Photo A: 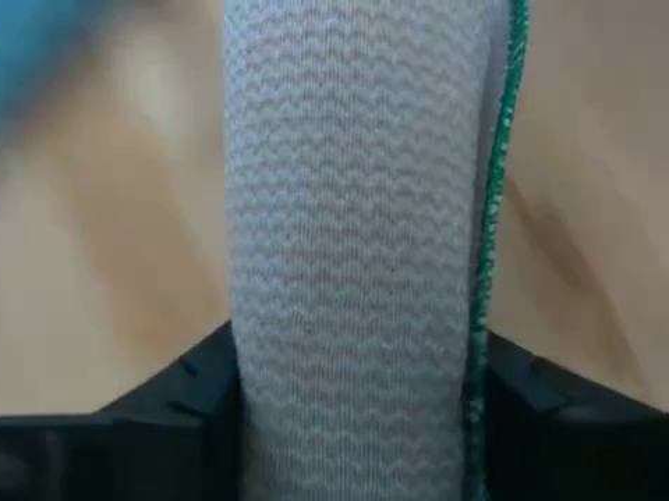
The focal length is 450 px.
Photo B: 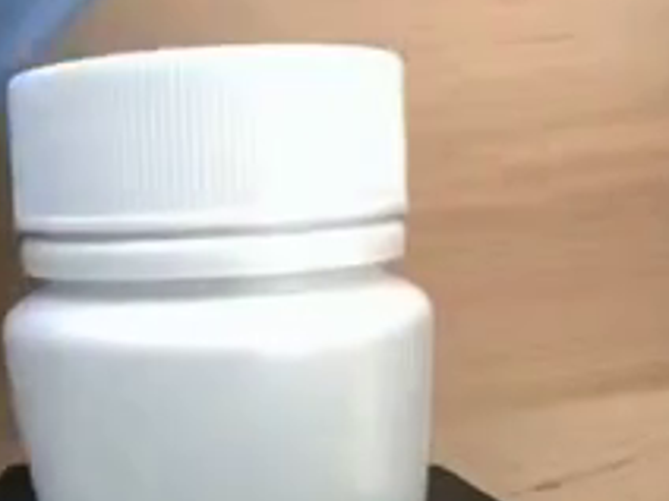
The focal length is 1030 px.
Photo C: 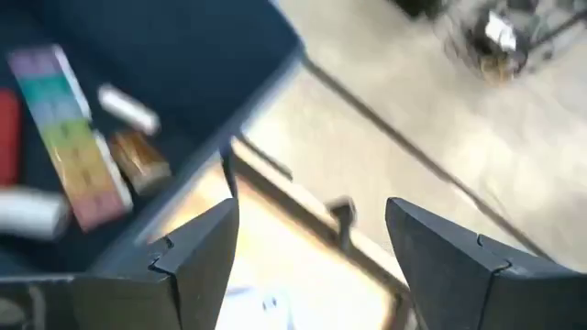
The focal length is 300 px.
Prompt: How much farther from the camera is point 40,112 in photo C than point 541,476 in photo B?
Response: 18.1 centimetres

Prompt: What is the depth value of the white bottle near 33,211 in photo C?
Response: 29.5 centimetres

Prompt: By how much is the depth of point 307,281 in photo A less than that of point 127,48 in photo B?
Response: 6.3 centimetres

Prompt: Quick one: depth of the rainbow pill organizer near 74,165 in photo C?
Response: 33.2 centimetres

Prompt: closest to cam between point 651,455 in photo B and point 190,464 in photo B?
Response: Point 190,464 in photo B

